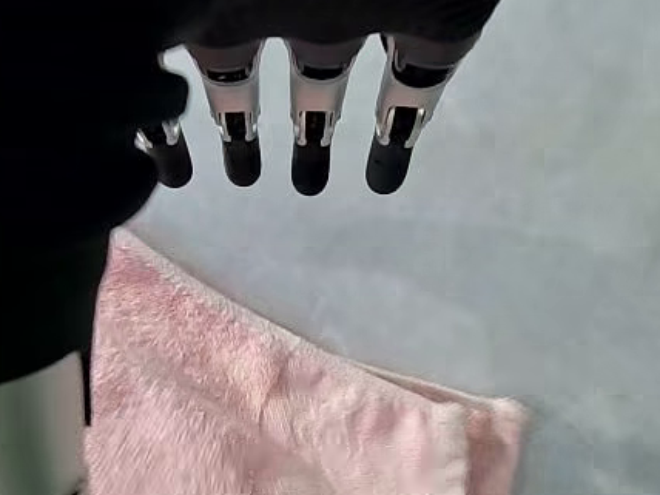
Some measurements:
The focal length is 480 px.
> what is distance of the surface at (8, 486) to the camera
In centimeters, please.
Maybe 6.3cm.
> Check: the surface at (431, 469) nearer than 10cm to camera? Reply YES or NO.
NO
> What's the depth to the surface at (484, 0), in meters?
That's 0.084m.
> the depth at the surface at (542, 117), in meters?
Close to 0.255m.
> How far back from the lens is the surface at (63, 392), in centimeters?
Roughly 6.7cm from the viewpoint.
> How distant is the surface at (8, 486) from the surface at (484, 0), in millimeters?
~103mm
